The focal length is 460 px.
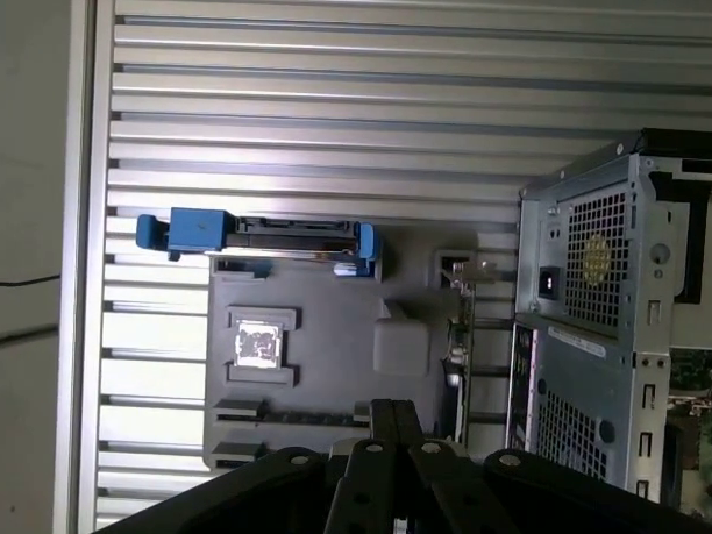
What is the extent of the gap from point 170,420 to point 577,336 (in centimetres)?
32.1

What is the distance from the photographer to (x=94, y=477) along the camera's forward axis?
385 mm

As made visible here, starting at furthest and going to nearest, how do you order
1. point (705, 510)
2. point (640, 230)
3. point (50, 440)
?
point (50, 440)
point (705, 510)
point (640, 230)

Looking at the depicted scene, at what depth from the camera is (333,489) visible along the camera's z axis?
104mm

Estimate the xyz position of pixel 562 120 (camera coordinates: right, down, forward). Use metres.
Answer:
(0.169, -0.120, 0.373)

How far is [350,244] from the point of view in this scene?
8.84 inches

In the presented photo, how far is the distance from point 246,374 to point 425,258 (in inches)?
6.70

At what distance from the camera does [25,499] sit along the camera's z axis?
1.217 metres

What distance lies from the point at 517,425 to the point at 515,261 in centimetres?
12.9

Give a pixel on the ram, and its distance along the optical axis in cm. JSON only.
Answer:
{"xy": [292, 415], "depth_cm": 36.8}

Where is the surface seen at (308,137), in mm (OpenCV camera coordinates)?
(-39, -106, 380)

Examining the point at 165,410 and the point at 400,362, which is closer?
the point at 400,362

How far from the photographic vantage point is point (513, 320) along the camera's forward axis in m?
0.375

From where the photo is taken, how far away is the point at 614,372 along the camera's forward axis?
0.714 feet

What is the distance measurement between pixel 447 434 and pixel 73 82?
0.404m

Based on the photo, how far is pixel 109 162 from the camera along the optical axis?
0.386m

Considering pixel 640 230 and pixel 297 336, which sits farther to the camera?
pixel 297 336

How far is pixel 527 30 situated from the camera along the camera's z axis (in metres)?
0.373
